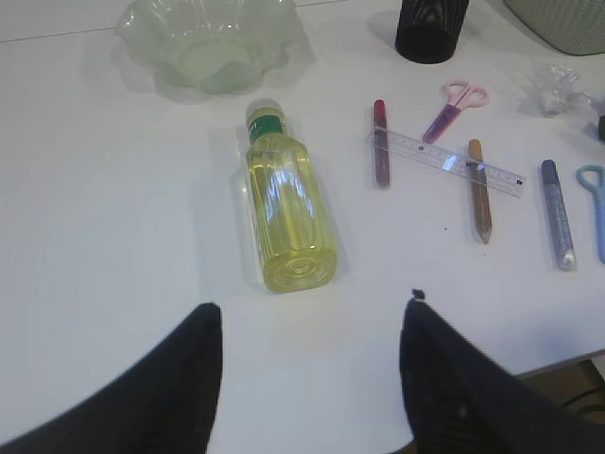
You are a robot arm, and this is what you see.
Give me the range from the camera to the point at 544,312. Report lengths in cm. 38 cm.
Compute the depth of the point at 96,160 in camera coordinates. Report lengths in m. Depth: 0.49 m.
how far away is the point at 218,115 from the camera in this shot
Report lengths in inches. Depth: 21 in.
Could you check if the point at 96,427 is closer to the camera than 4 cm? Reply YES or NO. NO
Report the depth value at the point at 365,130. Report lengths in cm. That's 52 cm.
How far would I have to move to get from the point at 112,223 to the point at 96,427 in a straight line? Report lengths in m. That's roughly 0.40 m.
